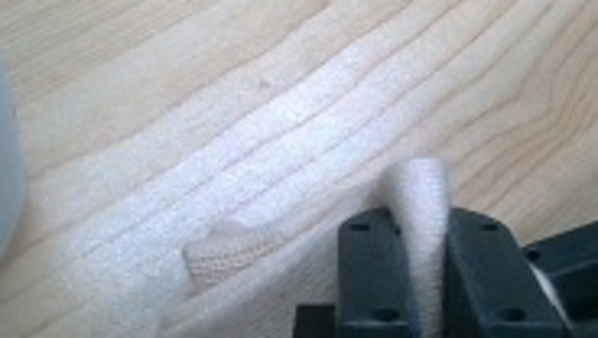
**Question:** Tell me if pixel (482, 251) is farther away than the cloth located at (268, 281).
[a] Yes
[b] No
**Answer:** b

